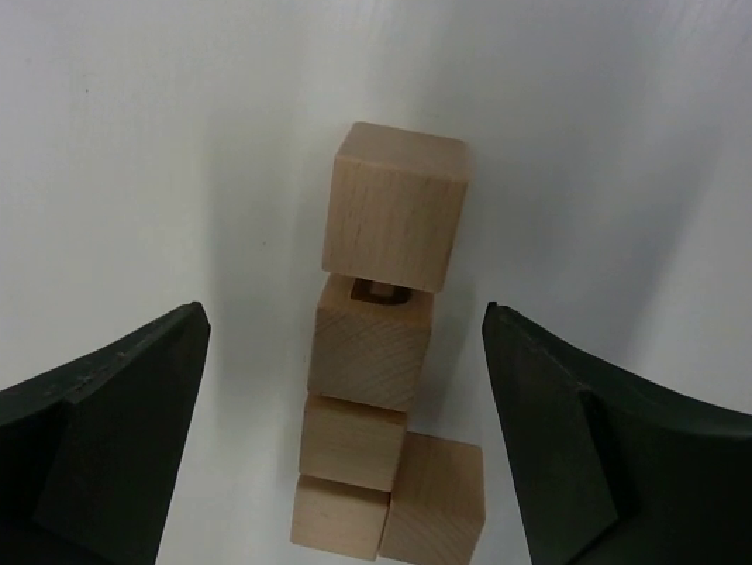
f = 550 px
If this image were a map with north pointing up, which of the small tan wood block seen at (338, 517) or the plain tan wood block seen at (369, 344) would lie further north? The plain tan wood block.
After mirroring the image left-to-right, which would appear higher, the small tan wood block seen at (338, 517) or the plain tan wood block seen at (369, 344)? The plain tan wood block.
